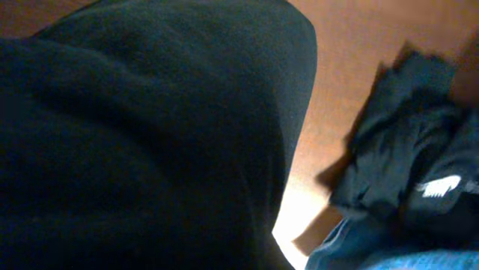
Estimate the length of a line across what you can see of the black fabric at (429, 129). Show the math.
Physical size ≈ 23.5 cm
Edges: (402, 222), (449, 65)
Size in the image = √((449 - 402)² + (222 - 65)²) = 164 px
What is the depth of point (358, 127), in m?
0.348
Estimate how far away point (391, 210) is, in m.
0.330
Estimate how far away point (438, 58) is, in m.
0.353
